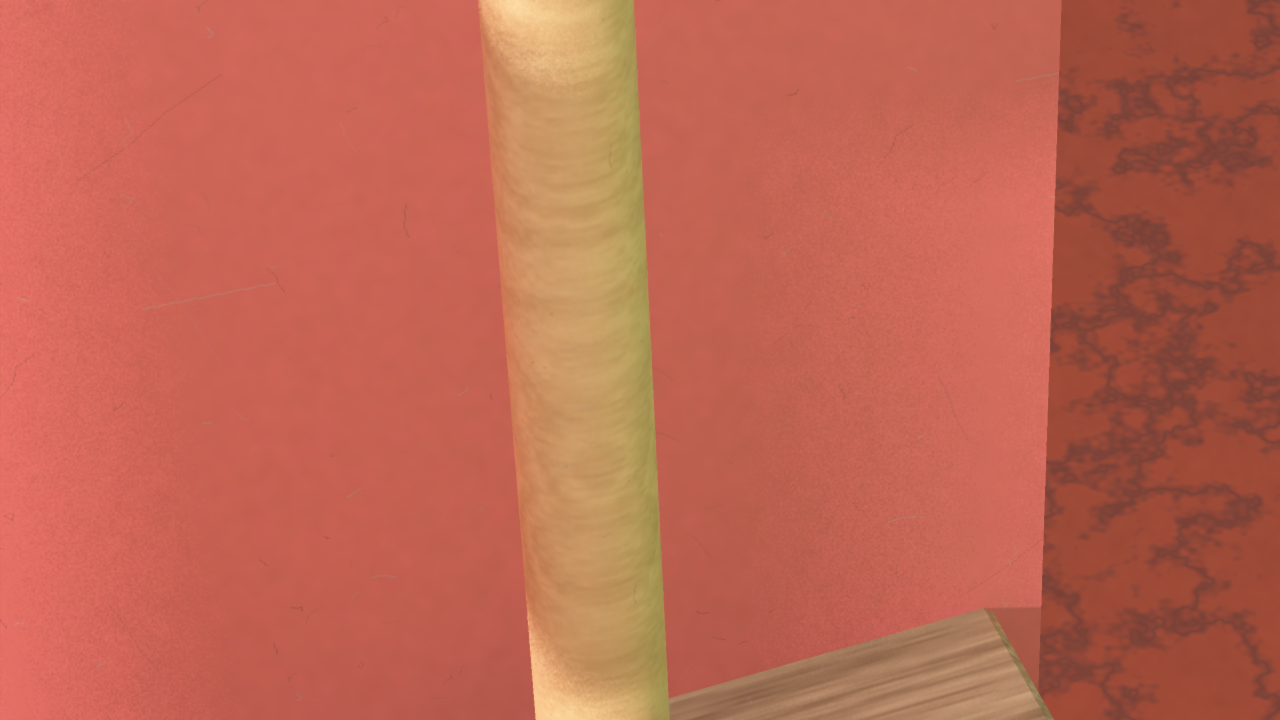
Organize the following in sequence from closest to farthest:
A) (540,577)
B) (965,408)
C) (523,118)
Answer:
(523,118), (540,577), (965,408)

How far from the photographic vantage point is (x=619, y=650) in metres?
0.657

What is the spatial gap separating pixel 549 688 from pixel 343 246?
11.2 centimetres

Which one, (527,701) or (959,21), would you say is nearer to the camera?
(959,21)

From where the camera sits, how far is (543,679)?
0.667 meters

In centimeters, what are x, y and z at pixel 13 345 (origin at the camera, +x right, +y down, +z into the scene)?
(-10.2, -0.2, 73.9)

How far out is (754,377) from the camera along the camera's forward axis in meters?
0.802

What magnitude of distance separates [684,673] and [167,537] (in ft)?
0.382

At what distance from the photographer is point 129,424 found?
0.759 metres

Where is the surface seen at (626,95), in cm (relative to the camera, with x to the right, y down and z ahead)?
(-0.2, -3.4, 59.0)

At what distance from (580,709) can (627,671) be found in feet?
0.033

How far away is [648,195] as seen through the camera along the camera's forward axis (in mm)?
765

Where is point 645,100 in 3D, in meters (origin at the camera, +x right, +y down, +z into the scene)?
(0.001, -0.043, 0.751)

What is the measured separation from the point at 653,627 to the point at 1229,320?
152.3 cm

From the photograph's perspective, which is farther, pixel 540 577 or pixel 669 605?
pixel 669 605

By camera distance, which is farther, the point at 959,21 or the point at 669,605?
the point at 669,605

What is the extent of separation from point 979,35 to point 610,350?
0.559 feet

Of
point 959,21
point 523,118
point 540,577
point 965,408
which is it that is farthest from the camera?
point 965,408

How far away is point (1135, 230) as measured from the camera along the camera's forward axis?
7.232 ft

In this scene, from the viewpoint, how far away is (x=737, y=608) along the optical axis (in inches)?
33.12

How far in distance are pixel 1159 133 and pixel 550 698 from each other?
1619mm

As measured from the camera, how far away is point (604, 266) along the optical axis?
606 millimetres

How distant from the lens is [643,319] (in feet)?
2.034
